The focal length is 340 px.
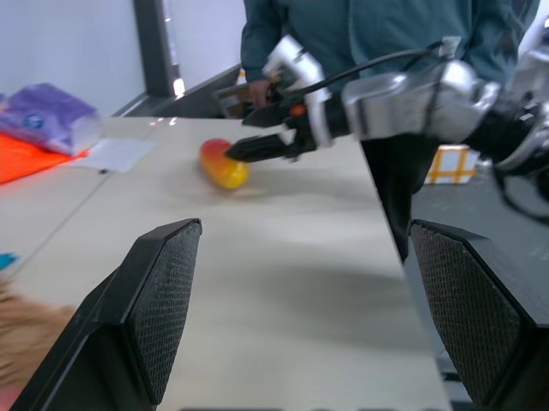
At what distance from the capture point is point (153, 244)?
7.5cm

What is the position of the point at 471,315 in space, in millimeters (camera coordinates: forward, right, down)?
(72, 42, 23)

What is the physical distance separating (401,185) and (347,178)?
0.361 metres

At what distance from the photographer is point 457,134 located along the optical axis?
330mm

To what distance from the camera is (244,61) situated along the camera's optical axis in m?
0.788

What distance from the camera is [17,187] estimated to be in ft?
1.561

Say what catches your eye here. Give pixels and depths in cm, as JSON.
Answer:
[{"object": "mango", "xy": [220, 163], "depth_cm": 44.3}, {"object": "person", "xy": [369, 35], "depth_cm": 66.8}]

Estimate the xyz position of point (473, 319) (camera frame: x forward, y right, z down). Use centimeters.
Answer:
(7.1, 4.2, 2.4)

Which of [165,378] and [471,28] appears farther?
[471,28]

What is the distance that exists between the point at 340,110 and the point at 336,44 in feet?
1.400

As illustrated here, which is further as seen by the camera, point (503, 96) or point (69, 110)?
point (69, 110)

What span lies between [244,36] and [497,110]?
0.639 meters

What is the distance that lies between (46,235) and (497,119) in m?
0.486

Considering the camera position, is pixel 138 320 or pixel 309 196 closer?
pixel 138 320

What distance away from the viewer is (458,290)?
7.6 cm

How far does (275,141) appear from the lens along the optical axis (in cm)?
39.4

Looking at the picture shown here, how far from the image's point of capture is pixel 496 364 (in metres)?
0.065

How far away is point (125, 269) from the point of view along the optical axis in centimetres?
6.8
